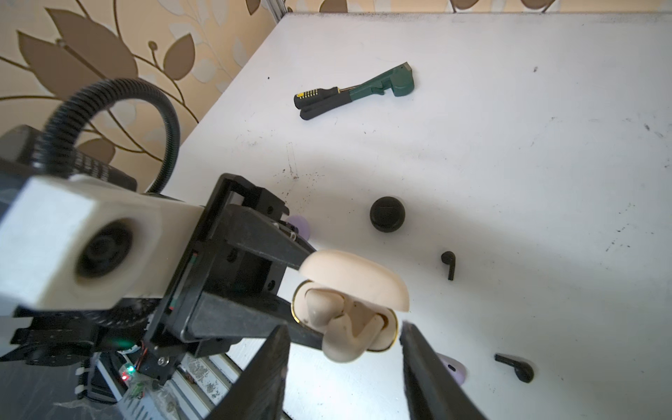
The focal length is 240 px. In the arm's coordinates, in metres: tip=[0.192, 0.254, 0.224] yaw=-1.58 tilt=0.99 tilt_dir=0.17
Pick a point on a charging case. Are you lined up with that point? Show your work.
Charging case: pixel (363, 277)
Spot straight below the gripper: (349, 338)
Error right in the image ≈ 0.010 m
Error up in the image ≈ 0.022 m
Image right, in the arm's axes = (cos(yaw), sin(yaw)) = (cos(-1.58), sin(-1.58)) = (-0.009, -1.000)
Image up, in the arm's axes = (-sin(yaw), cos(yaw)) = (1.000, -0.009)
Move = error right × image right + error up × image up = 0.010 × (-0.009, -1.000) + 0.022 × (1.000, -0.009) = (0.022, -0.010) m
New position = tip + move = (0.192, 0.254) + (0.022, -0.010) = (0.214, 0.244) m
Length of the move = √(0.022² + (-0.010)²) = 0.024 m
Lined up (within 0.02 m)? 0.024 ≥ 0.02, so no
